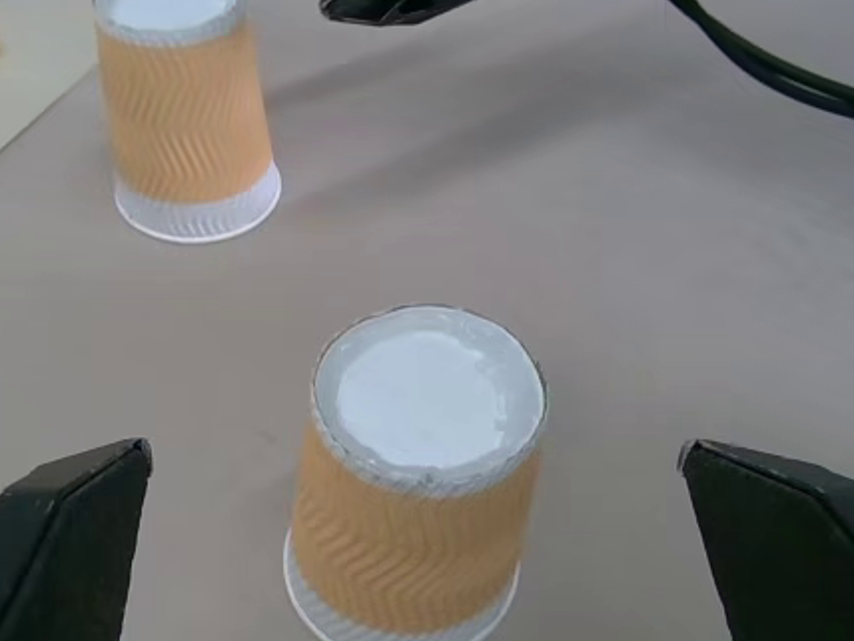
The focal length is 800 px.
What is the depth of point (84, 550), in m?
0.08
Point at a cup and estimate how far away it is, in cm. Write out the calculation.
Pixel: (198, 180)
Edges: (106, 111), (261, 92)
Span in the image = √((261 - 106)² + (111 - 92)²) = 156 px
Physical span ≈ 5.8 cm
Depth = focal length × physical span / span in the image = 800 × 5.8 / 156 = 29.7 cm
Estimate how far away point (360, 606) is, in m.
0.21
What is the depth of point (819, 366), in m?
0.28
